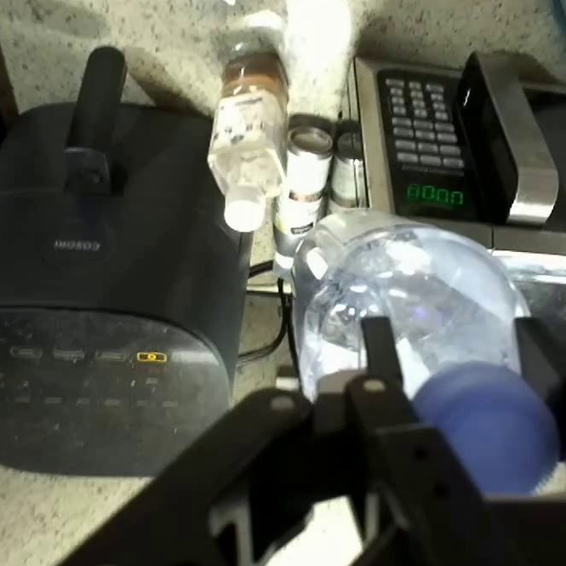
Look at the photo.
**Should I advise someone starting from the handle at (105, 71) to search to the right in the image for the cap at (244, 200)?**
Yes

**Calling sorted(objects, key=lambda o: o.y) on pixel coordinates with y pointing down, which is first, the cap at (244, 200) or the handle?**
The handle

**Claim one: the bottle at (248, 123) sits left of the handle. Claim two: the bottle at (248, 123) sits right of the handle. Which claim is false, the second claim or the first claim?**
The first claim

